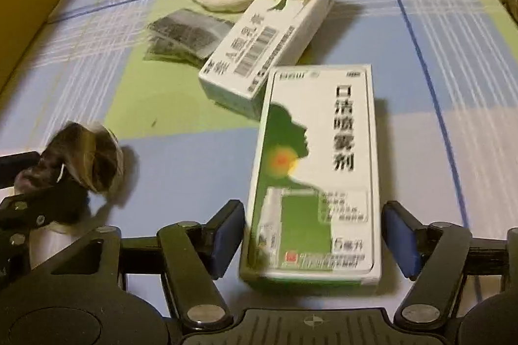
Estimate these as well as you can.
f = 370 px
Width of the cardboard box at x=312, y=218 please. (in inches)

2.0 inches

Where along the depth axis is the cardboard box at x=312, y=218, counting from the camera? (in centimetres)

13.4 centimetres

